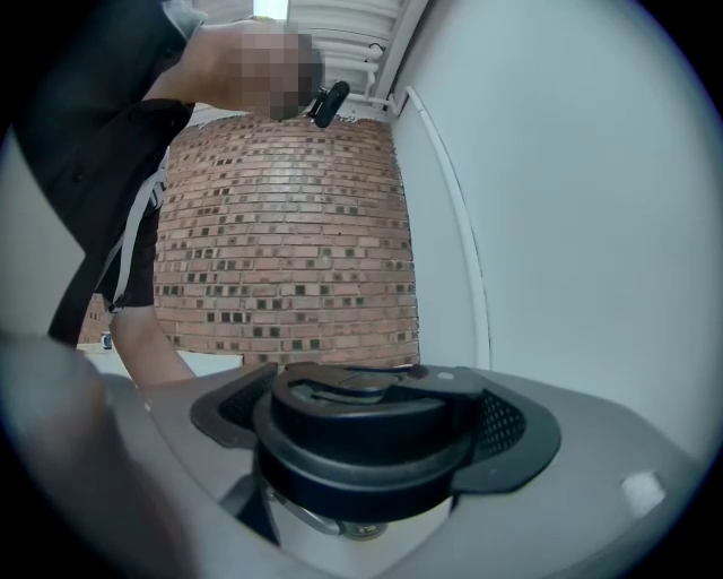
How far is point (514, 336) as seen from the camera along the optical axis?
35.0cm

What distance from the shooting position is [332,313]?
746 mm

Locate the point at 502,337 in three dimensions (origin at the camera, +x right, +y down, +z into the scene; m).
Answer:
(0.380, 0.144, 0.387)

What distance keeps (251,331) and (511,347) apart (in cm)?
92.9

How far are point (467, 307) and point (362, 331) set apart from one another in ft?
1.484

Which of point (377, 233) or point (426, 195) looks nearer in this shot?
point (426, 195)

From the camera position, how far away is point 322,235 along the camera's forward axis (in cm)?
79.0

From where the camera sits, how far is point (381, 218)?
2.884ft

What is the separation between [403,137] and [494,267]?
1.012 m

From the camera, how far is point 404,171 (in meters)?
0.909

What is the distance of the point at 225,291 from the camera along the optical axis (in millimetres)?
645

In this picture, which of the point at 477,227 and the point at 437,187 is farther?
the point at 437,187

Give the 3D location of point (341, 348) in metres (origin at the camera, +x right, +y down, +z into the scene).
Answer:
(-0.102, 0.283, 0.731)

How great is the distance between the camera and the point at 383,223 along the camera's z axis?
0.877 m

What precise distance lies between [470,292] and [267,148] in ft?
4.290

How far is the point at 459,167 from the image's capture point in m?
0.505

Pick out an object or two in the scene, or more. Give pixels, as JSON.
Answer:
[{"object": "lid", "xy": [362, 425]}]

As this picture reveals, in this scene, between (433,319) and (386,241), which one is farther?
(386,241)
